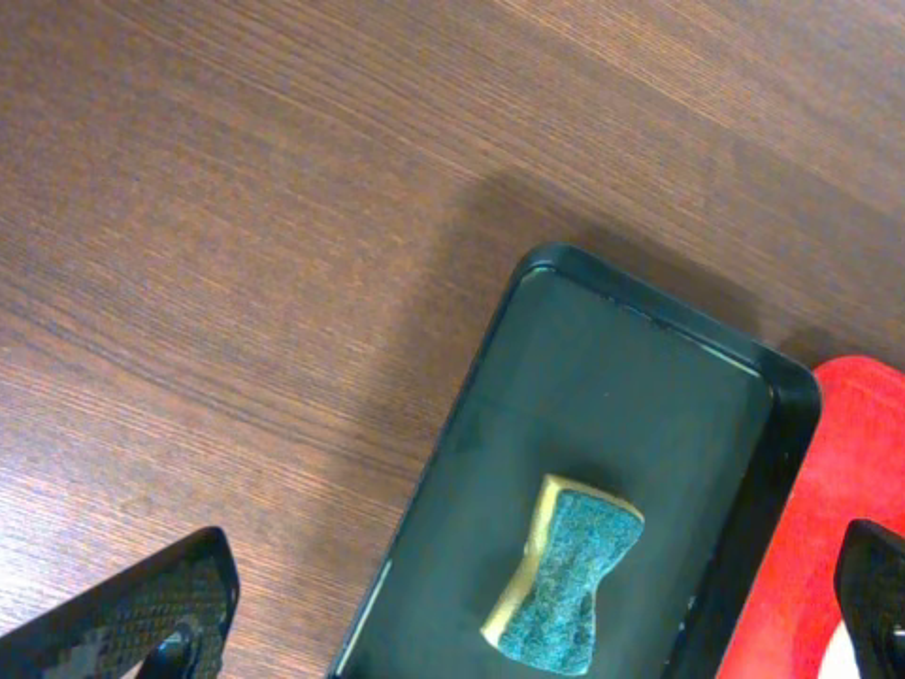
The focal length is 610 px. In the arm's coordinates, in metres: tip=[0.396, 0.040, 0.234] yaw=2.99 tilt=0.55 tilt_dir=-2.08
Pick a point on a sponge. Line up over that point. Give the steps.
Sponge: at (572, 574)
Spot straight below the gripper: (446, 429)
Error right in the image ≈ 0.065 m
Error up in the image ≈ -0.075 m
Image right, in the arm's axes = (cos(yaw), sin(yaw)) = (cos(2.99), sin(2.99)) = (-0.989, 0.151)
Image up, in the arm's axes = (-sin(yaw), cos(yaw)) = (-0.151, -0.989)
Move = error right · image right + error up · image up = 0.065 · (-0.989, 0.151) + (-0.075) · (-0.151, -0.989) = (-0.053, 0.084) m
Target = tip + move = (0.396, 0.040) + (-0.053, 0.084) = (0.343, 0.124) m
Distance to move = √((-0.053)² + 0.084²) = 0.099 m
Already lined up (within 0.02 m)? 0.099 ≥ 0.02, so no
